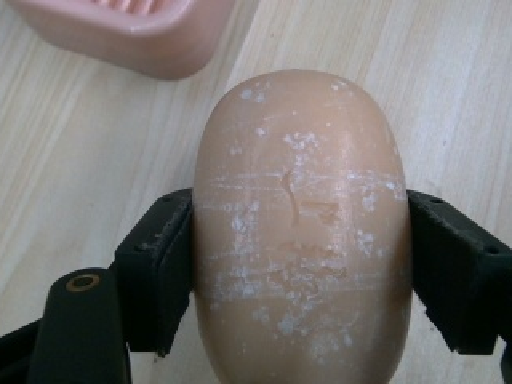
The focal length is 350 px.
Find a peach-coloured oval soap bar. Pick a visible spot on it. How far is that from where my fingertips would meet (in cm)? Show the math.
Where the fingertips would meet: at (298, 212), depth: about 11.2 cm
Peach-coloured oval soap bar: at (303, 229), depth: about 7.3 cm
Forward = object depth - fingertip depth = 7.3 - 11.2 = -3.9 cm
Right of the fingertips: about -0.3 cm
Down from the fingertips: about 0.1 cm
Distance = sqrt(forward^2 + right^2 + down^2) = sqrt((-3.9)^2 + (-0.3)^2 + 0.1^2) = 3.9 cm
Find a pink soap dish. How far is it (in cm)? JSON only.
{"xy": [156, 36], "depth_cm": 11.7}
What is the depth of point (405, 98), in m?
0.15
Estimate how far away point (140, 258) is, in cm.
6.5
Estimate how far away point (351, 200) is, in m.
0.07
